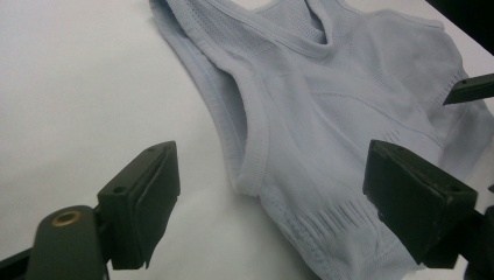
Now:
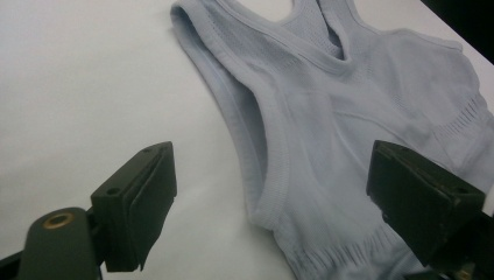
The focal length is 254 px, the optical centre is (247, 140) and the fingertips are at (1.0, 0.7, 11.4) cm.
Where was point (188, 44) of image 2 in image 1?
[168, 32]
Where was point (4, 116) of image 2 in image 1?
out of view
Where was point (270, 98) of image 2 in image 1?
[250, 82]
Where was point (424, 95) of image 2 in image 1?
[406, 71]
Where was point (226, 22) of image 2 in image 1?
[205, 10]
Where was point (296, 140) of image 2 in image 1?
[277, 120]
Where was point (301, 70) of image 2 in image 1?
[277, 54]
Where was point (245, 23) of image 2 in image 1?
[223, 12]
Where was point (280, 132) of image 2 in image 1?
[259, 111]
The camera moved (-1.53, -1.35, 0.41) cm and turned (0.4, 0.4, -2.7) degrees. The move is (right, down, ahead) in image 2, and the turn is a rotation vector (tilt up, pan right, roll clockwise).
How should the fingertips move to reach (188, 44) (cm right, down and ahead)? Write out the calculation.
In image 1: (168, 32)
Lens distortion: small
Corrected for the turn = (168, 32) rotated by (-0.4, -0.4, 2.7) degrees = (171, 30)
Shift in x = 171 - 188 = -17 px
Pixels from centre = 171 - 247 = -76 px
Depth = (focal length * move right - pixels from centre * move ahead) / shift = (254 * (-1.53) - (-76) * 0.41) / (-17) = (-388.62 - (-31.16)) / (-17) = -357.46 / (-17) = 21.0 cm
Right of the camera = (x - centre x) * depth / focal length = (188 - 247) * 21.0 / 254 = -4.9 cm
Down from the camera = (y - centre y) * depth / focal length = (44 - 140) * 21.0 / 254 = -7.9 cm
Offset = (right, down, depth) - fingertips = (-4.9, -7.9, 21.0) - (1.0, 0.7, 11.4) = (-5.9, -8.6, 9.6) cm
Between the fingers? no
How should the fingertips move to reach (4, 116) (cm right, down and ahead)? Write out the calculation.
In image 1: out of view, so can't triangulate
Depth ~ 14.9 cm
Right of the camera = (x - centre x) * depth / focal length = (4 - 247) * 14.9 / 254 = -14.3 cm
Down from the camera = (y - centre y) * depth / focal length = (116 - 140) * 14.9 / 254 = -1.4 cm
Offset = (right, down, depth) - fingertips = (-14.3, -1.4, 14.9) - (1.0, 0.7, 11.4) = (-15.3, -2.1, 3.5) cm
Between the fingers? no
